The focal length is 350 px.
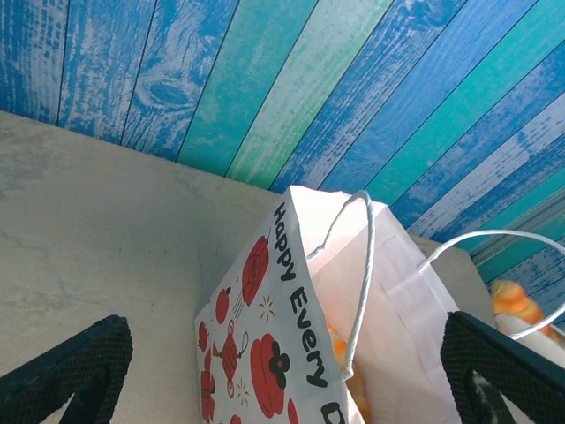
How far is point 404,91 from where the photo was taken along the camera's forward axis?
1.903 feet

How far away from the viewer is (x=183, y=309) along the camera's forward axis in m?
0.45

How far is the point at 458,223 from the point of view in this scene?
872 millimetres

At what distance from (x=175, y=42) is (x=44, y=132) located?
24.0cm

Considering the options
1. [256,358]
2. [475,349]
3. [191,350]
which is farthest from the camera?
[191,350]

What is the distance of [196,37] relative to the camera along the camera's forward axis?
1.575ft

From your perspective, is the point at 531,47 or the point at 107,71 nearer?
the point at 107,71

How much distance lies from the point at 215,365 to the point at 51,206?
0.30 m

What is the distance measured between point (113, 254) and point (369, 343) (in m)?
0.33

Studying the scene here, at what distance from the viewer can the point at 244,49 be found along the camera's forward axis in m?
0.50

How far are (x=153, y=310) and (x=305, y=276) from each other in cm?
27.6

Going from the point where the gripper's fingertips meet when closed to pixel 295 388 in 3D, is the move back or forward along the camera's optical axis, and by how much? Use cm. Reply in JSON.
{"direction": "forward", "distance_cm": 12.8}

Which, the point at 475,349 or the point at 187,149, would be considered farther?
the point at 187,149

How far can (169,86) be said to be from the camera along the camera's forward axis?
0.53m

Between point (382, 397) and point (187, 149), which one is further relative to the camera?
point (187, 149)

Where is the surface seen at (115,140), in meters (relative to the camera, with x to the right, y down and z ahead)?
(-0.287, -0.123, 0.581)

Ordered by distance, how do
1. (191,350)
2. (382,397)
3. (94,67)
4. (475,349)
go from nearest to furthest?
(475,349) → (382,397) → (191,350) → (94,67)

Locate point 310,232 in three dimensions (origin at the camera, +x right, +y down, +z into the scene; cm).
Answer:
(2.5, 1.9, 32.9)

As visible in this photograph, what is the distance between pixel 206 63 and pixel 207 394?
0.44 m

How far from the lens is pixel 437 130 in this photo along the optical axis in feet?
2.12

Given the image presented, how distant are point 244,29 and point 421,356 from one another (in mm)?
458

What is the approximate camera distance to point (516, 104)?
2.035ft

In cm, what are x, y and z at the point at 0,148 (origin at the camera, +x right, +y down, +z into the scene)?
(-38.4, -8.6, 46.1)

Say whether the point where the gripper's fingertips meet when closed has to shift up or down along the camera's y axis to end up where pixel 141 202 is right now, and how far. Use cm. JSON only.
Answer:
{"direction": "up", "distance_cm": 4.8}

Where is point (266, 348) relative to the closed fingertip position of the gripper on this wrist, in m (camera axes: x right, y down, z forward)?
(-0.014, 0.071, 0.167)

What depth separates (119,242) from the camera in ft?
1.51

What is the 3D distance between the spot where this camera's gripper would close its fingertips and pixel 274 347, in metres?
0.17
